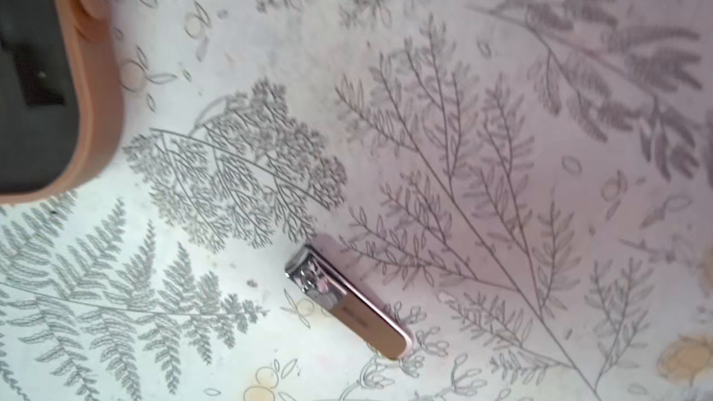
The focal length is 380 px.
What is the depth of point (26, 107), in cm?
11.6
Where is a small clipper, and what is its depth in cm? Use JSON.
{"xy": [308, 268], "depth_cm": 13.2}
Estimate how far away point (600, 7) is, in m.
0.12
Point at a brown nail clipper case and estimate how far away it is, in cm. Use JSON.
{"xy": [9, 153], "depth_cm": 12.0}
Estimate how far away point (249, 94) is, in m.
0.13
